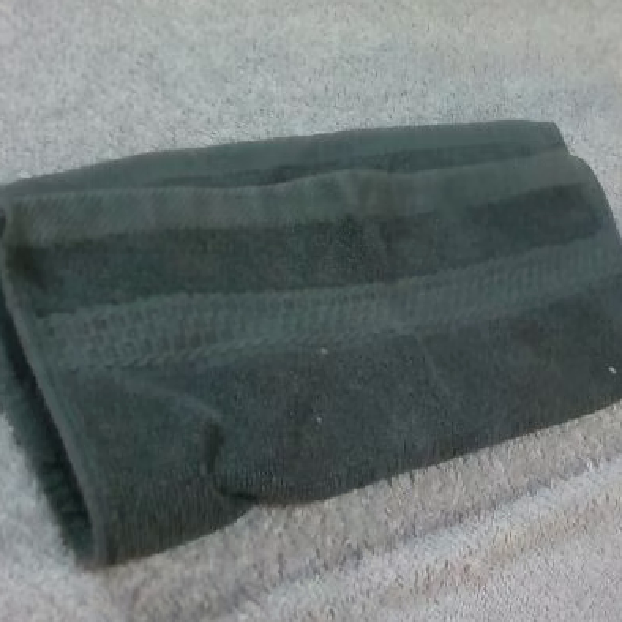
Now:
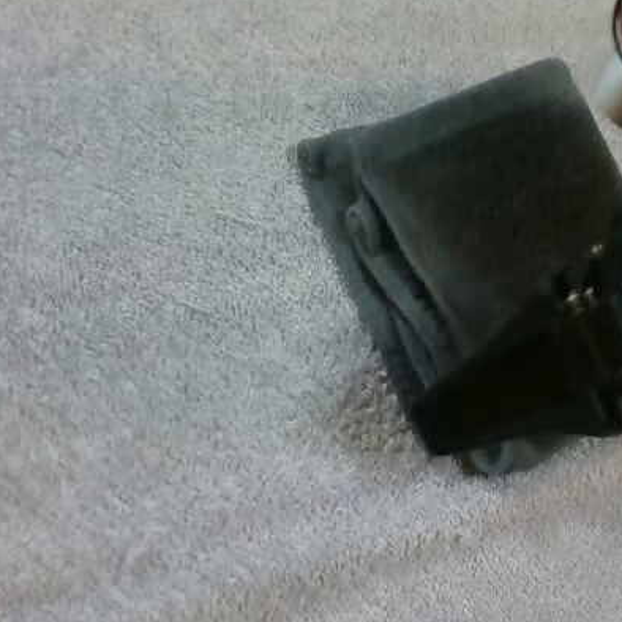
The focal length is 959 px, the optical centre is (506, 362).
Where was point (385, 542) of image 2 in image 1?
[394, 573]
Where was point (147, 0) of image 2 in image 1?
[150, 39]
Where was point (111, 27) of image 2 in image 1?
[114, 66]
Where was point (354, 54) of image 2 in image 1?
[355, 86]
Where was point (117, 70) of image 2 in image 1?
[121, 108]
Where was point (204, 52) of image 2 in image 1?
[207, 89]
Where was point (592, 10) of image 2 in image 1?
[591, 37]
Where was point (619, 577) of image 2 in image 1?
out of view
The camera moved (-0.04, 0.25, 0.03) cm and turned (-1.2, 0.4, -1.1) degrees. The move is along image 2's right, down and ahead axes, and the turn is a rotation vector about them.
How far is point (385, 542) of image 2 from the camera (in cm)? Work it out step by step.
In image 1: (394, 573)
Lens distortion: small
Without the rotation = (394, 573) rotated by (1.2, -0.4, 1.1) degrees = (384, 550)
Shift in y = 550 - 542 = 8 px, too small to triangulate
Depth ≈ 29.7 cm
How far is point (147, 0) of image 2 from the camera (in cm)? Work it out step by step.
In image 1: (150, 39)
Lens distortion: small
Without the rotation = (150, 39) rotated by (1.2, -0.4, 1.1) degrees = (146, 9)
Shift in y = 9 - 0 = 9 px, too small to triangulate
Depth ≈ 31.1 cm
